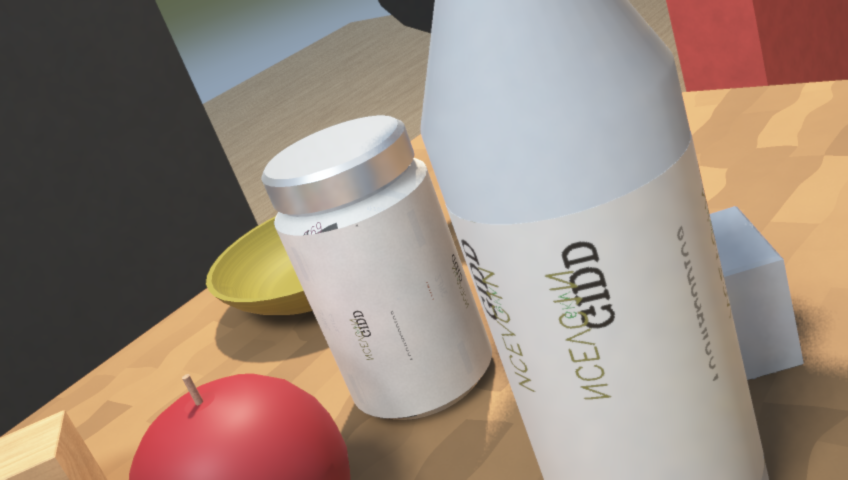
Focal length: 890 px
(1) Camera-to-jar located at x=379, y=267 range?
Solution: 31.4cm.
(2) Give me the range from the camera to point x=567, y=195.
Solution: 19.2cm.
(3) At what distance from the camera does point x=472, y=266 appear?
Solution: 22.1cm.
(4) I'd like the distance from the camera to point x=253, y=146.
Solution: 418.4cm.
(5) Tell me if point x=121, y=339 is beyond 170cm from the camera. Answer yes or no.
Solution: No.
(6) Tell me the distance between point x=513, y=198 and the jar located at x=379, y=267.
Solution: 12.5cm.
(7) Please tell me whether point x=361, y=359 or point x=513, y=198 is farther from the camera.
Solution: Point x=361, y=359.
